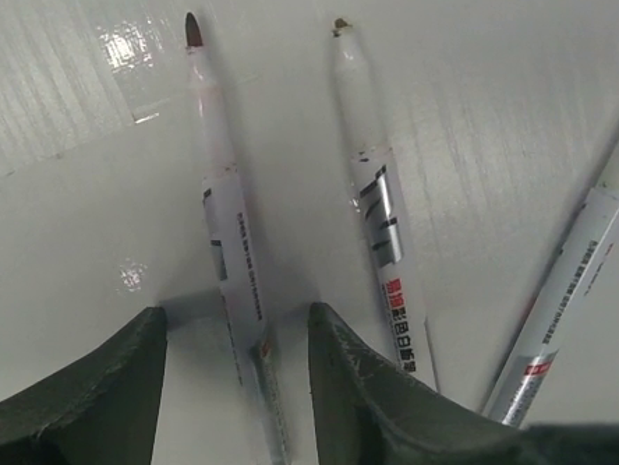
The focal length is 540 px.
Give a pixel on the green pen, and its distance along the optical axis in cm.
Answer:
(594, 261), 14.1 cm

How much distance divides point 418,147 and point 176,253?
0.07m

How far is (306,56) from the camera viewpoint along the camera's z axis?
122mm

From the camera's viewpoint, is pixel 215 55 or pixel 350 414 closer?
pixel 350 414

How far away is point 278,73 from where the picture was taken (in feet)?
0.40

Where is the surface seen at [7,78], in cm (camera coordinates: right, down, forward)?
(-6.9, -3.5, 11.8)

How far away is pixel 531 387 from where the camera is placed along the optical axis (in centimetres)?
15.5

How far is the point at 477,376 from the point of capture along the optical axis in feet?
0.53

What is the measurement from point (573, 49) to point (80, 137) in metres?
0.12

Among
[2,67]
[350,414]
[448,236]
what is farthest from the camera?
[448,236]

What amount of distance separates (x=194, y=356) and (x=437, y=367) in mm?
70

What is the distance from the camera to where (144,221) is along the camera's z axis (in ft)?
0.44

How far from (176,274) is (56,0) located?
7.1cm

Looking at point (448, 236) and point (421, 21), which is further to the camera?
point (448, 236)

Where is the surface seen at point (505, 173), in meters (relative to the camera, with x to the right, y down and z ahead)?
(0.048, -0.014, 0.137)

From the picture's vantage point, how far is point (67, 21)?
0.375 feet

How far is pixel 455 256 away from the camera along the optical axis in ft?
0.48

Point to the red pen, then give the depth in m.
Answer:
(232, 233), 0.131 m

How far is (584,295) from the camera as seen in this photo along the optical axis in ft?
0.48
